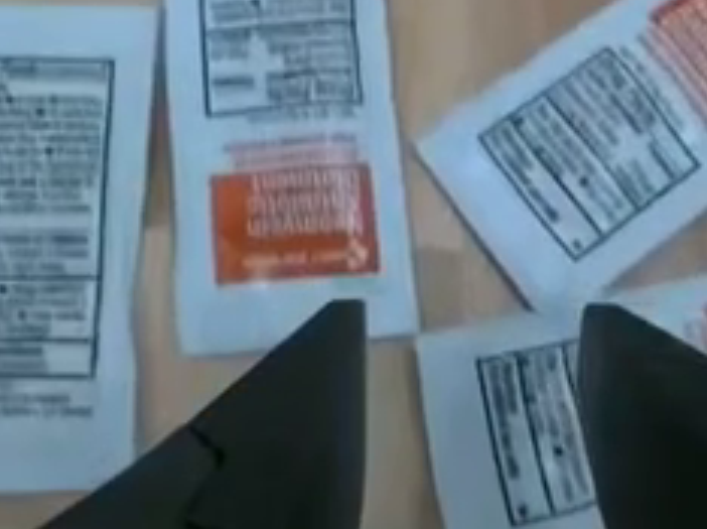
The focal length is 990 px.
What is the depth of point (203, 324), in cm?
12.7
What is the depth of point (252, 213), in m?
0.131
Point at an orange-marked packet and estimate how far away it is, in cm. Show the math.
Location: (291, 197)
Edges: (174, 138), (393, 115)
Apparent size = sqrt((393 - 174)^2 + (138 - 115)^2) = 220 px
True size: about 3.0 cm
Distance from the camera = focal length * true size / apparent size = 990 * 3.0 / 220 = 13.5 cm
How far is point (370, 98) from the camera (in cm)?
13.7
